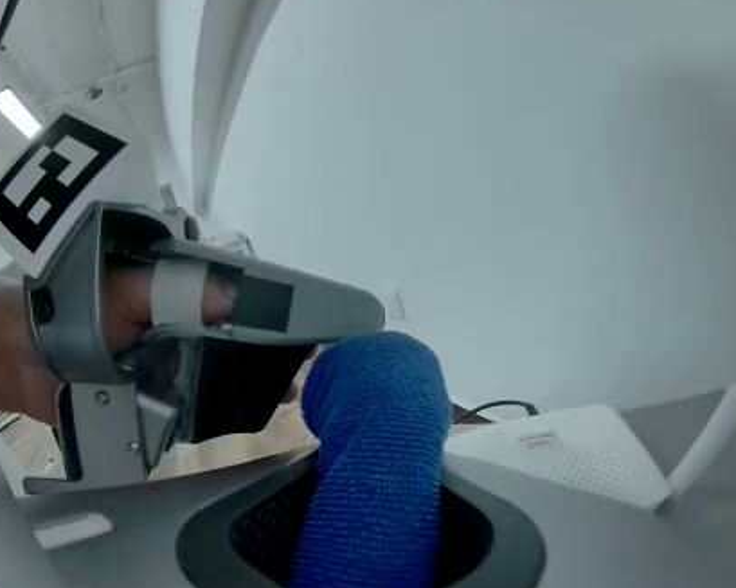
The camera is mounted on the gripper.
Pick the nearer of the spot at pixel (368, 169) and the spot at pixel (540, 164).
Answer:
the spot at pixel (540, 164)
Pick the nearer of the spot at pixel (376, 209) and the spot at pixel (412, 380).
Answer:
the spot at pixel (412, 380)
Pick the nearer of the spot at pixel (511, 547) and the spot at pixel (430, 96).
Answer:
the spot at pixel (511, 547)
How far is the spot at pixel (186, 405) from me, looking through this camera? In inches, please. Write numbers in words.
Answer:
five inches
How far is it from the spot at pixel (368, 169) over to the spot at pixel (186, 405)? In inches, please. Write numbers in words.
Answer:
twenty-five inches
Could you tell me how far apart the spot at pixel (430, 96) and the spot at pixel (412, 380) really are? In inches, please. Write numbers in words.
Answer:
twenty inches
Give an estimate of the distance between the spot at pixel (511, 547) and the spot at pixel (540, 164). In inches, please. Write numbers in words.
Answer:
seventeen inches
